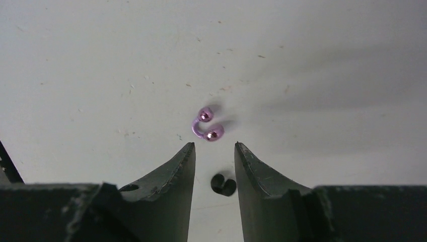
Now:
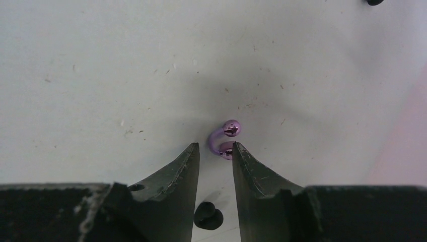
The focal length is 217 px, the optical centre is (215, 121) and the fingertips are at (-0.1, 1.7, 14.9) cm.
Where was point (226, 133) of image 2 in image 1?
[204, 118]
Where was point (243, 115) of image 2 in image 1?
[221, 98]
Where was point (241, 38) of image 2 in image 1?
[178, 39]
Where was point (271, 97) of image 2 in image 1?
[250, 71]
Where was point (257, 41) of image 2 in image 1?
[198, 32]
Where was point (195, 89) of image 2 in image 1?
[158, 95]
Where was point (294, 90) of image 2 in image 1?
[283, 52]
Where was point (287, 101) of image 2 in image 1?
[279, 66]
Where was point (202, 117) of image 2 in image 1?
[177, 112]
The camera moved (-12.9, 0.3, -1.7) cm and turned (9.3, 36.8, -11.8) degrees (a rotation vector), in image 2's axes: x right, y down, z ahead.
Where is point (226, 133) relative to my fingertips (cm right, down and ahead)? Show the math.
Match in image 1: (204, 118)
Lens distortion: small
Corrected for the turn = (204, 118) rotated by (-9.3, -36.8, 11.8) degrees = (31, 138)
Shift in x = 31 − 226 = -195 px
Pixels from centre = 31 − 215 = -184 px
Depth = (focal length × move right − pixels from centre × move ahead) ÷ shift = (217 × (-12.9) − (-184) × (-1.7)) ÷ (-195) = (-2799.3 − 312.8) ÷ (-195) = -3112.1 ÷ (-195) = 16.0 cm
Right of the camera = (x − centre x) × depth ÷ focal length = (226 − 215) × 16.0 ÷ 217 = 0.8 cm
Down from the camera = (y − centre y) × depth ÷ focal length = (133 − 121) × 16.0 ÷ 217 = 0.9 cm
Offset = (right, down, depth) − fingertips = (0.8, 0.9, 16.0) − (-0.1, 1.7, 14.9) = (0.9, -0.8, 1.1) cm
Between the fingers? maybe
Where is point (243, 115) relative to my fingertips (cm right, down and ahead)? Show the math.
Match in image 1: (221, 98)
Lens distortion: small
Corrected for the turn = (221, 98) rotated by (-9.3, -36.8, 11.8) degrees = (65, 118)
Shift in x = 65 − 243 = -178 px
Pixels from centre = 65 − 215 = -150 px
Depth = (focal length × move right − pixels from centre × move ahead) ÷ shift = (217 × (-12.9) − (-150) × (-1.7)) ÷ (-178) = (-2799.3 − 255) ÷ (-178) = -3054.3 ÷ (-178) = 17.2 cm
Right of the camera = (x − centre x) × depth ÷ focal length = (243 − 215) × 17.2 ÷ 217 = 2.2 cm
Down from the camera = (y − centre y) × depth ÷ focal length = (115 − 121) × 17.2 ÷ 217 = -0.5 cm
Offset = (right, down, depth) − fingertips = (2.2, -0.5, 17.2) − (-0.1, 1.7, 14.9) = (2.3, -2.2, 2.3) cm
Between the fingers? no
